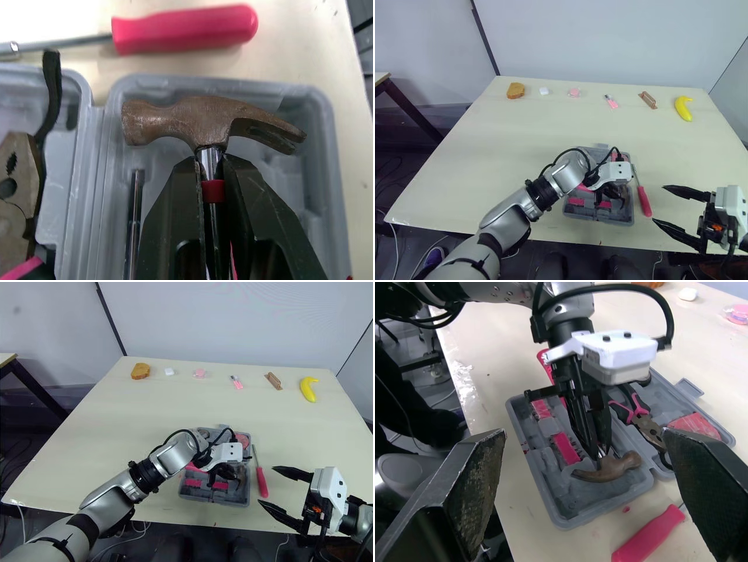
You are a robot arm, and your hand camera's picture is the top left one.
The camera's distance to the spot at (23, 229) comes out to 11.8 centimetres.
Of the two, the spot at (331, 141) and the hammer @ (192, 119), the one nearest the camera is the hammer @ (192, 119).
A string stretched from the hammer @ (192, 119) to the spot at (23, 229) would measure 9.6 centimetres.
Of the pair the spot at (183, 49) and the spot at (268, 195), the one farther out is the spot at (183, 49).
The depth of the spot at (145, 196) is 12.8 centimetres.
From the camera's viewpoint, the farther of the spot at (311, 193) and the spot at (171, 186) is the spot at (311, 193).
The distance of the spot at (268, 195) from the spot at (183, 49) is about 11.7 centimetres.
